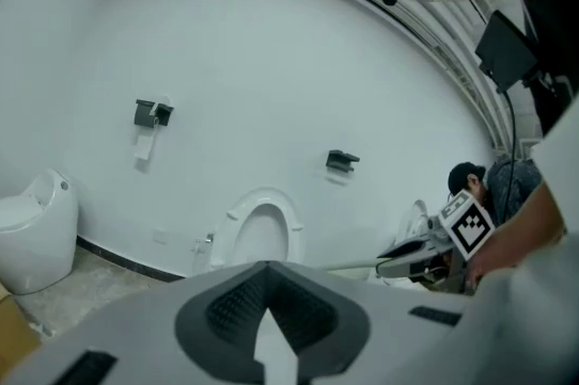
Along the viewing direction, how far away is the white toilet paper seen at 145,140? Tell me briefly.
Around 736 millimetres.
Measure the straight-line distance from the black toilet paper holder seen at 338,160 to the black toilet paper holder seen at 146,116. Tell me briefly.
My estimate is 1099 millimetres.
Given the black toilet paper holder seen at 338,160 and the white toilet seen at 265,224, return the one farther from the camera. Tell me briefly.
Probably the black toilet paper holder.
